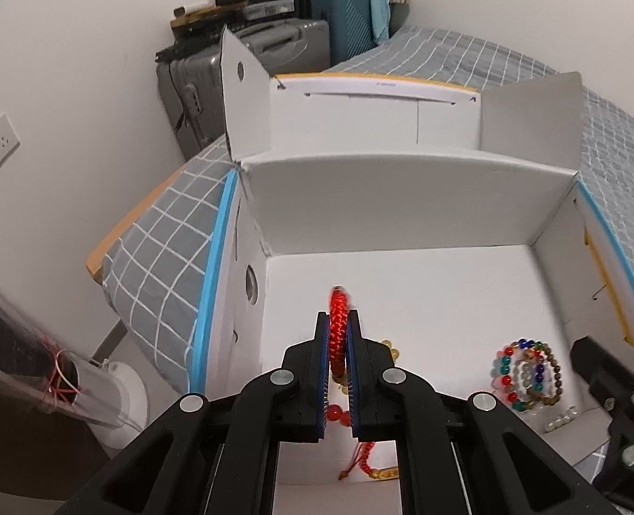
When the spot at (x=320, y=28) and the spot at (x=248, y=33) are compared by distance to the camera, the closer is the spot at (x=248, y=33).
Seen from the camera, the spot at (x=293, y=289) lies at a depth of 278 millimetres.
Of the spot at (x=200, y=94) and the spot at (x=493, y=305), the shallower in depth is the spot at (x=493, y=305).
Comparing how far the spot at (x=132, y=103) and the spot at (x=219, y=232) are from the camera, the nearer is the spot at (x=219, y=232).
